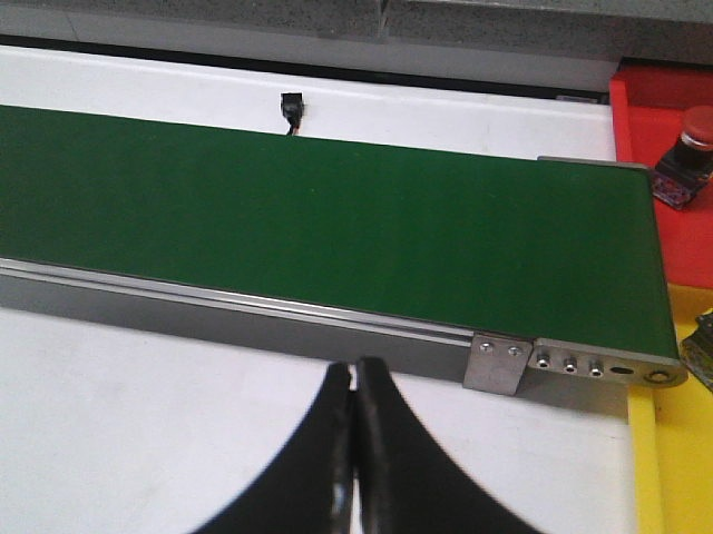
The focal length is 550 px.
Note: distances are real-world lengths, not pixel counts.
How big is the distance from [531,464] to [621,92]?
34.5 cm

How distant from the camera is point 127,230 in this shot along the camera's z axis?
37.4 cm

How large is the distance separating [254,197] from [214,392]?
0.136m

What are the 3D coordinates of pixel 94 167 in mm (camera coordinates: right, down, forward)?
(-195, -65, 416)

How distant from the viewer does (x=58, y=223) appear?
38.3 centimetres

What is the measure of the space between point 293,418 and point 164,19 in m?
0.446

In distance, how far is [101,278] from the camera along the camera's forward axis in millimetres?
355

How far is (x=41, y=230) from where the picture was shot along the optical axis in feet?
1.245

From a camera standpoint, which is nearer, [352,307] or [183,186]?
[352,307]

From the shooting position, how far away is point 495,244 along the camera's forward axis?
13.81 inches

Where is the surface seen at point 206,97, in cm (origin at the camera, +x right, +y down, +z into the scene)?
(-15.3, -16.4, 57.5)

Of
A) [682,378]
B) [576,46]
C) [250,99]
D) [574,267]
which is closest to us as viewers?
[682,378]

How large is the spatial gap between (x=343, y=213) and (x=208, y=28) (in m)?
0.322

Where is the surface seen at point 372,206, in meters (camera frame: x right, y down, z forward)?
(0.013, -0.033, 0.376)

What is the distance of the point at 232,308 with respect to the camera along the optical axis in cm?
34.1

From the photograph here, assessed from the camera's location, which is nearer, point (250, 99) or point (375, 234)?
point (375, 234)

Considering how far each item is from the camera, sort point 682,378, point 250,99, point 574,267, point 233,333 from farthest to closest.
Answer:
point 250,99 > point 233,333 > point 574,267 > point 682,378

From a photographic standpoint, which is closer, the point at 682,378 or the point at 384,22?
the point at 682,378

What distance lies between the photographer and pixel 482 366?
33.7 centimetres

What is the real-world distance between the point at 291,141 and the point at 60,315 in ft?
0.705

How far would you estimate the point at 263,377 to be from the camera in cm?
37.7

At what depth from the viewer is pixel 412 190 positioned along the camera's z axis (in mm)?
383

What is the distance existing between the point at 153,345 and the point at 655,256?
0.341 m
